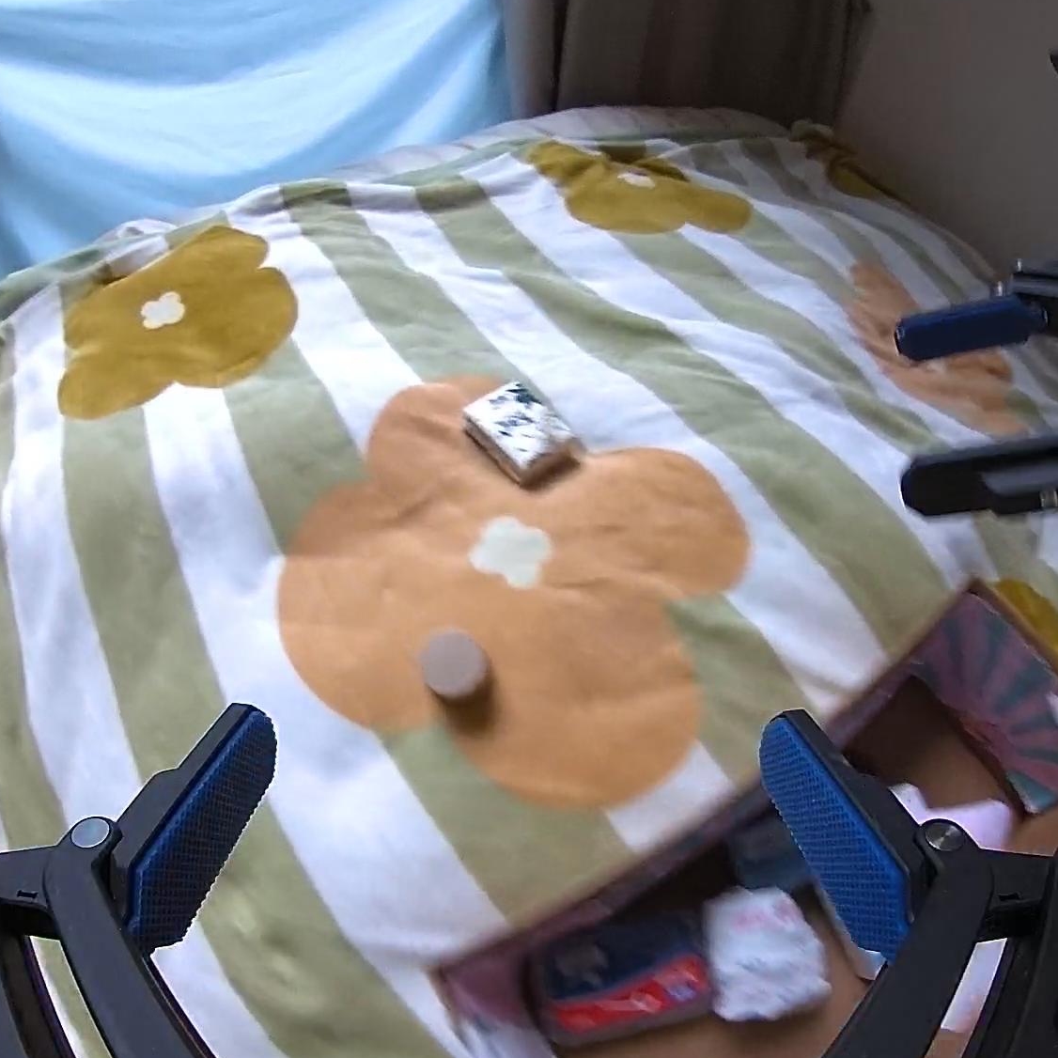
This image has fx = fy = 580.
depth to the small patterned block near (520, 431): 379 mm
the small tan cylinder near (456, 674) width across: 39 mm
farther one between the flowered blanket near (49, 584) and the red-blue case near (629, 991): the flowered blanket
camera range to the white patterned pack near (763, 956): 196 mm
